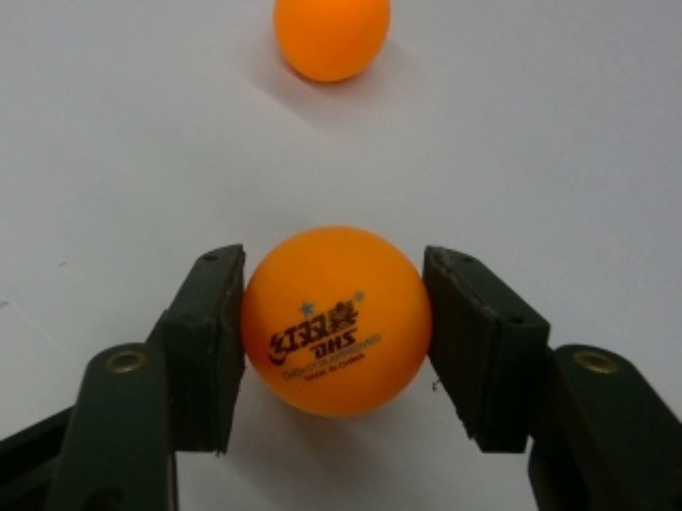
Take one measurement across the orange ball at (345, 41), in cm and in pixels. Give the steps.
Physical size ≈ 3.6 cm
Endpoints: (278, 41), (384, 41)
Size in pixels = 384 - 278 = 106 px
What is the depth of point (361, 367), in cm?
7.0
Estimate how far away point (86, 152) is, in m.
0.146
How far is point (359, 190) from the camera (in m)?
0.154
